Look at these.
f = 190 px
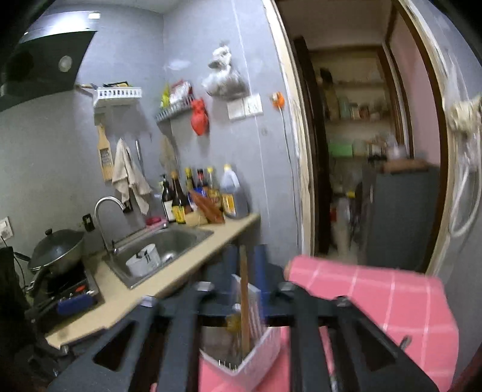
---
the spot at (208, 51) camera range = 726 mm
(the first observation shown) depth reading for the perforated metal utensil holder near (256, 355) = 160 mm
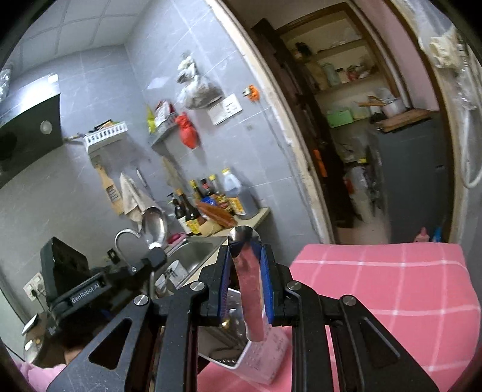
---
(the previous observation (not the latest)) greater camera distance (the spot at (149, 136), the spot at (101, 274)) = the spot at (149, 136)
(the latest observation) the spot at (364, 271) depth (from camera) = 315 mm
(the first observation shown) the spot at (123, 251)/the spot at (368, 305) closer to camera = the spot at (368, 305)
